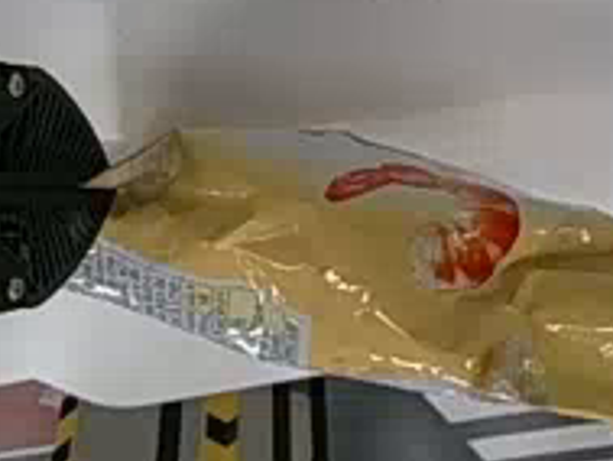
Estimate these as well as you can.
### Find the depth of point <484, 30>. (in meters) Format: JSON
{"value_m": 0.288}

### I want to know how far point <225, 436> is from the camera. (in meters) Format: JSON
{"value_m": 2.421}

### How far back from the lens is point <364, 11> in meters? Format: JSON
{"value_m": 0.279}

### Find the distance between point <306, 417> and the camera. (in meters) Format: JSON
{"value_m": 2.985}

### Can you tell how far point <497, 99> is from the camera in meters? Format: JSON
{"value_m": 0.325}

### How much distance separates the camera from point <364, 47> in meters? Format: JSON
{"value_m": 0.297}

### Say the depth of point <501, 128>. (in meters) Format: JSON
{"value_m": 0.344}

